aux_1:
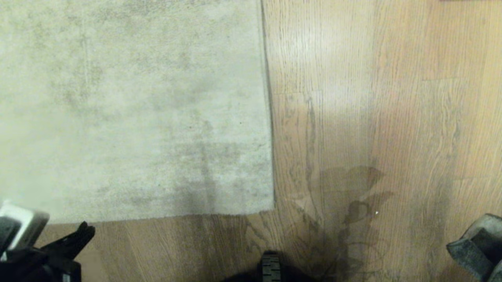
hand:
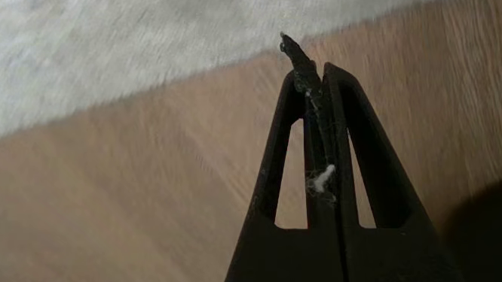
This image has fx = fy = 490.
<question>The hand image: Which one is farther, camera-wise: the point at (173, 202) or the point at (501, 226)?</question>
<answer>The point at (173, 202).</answer>
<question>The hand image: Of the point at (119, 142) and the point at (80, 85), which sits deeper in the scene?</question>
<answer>The point at (119, 142) is farther.</answer>
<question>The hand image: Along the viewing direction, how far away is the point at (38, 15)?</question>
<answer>0.372m from the camera.</answer>
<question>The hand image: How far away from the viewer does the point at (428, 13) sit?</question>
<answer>0.386m from the camera.</answer>
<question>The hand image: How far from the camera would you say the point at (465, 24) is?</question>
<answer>I'd estimate 0.393m.</answer>
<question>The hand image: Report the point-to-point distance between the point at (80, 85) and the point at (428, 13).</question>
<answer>Somewhere around 0.298m.</answer>
